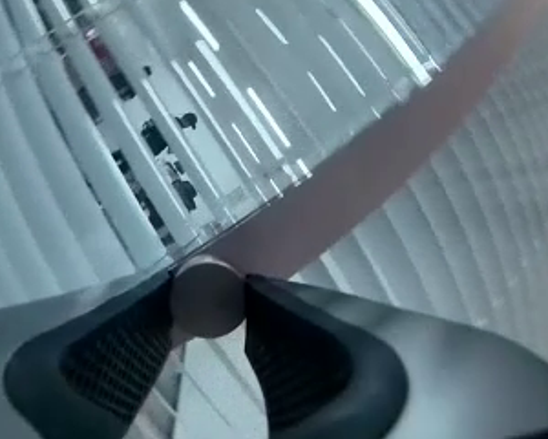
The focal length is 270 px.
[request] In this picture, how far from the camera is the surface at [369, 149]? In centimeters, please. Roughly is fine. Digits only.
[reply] 13
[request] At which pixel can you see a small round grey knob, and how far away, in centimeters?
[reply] [209, 295], 11 cm
